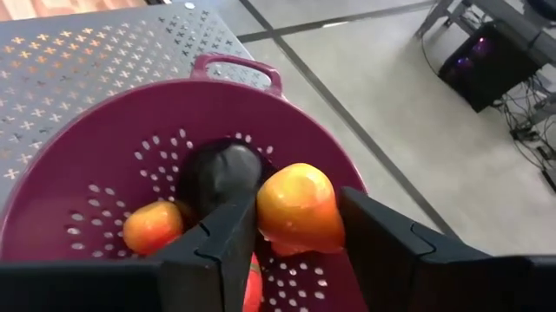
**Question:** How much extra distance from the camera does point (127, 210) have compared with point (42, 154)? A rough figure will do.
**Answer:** 43 mm.

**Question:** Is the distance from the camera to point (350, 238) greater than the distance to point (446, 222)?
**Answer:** No.

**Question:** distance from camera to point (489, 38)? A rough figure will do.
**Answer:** 1930 mm.

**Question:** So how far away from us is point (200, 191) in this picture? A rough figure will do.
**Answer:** 137 mm.

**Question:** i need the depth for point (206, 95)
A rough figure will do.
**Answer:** 159 mm.

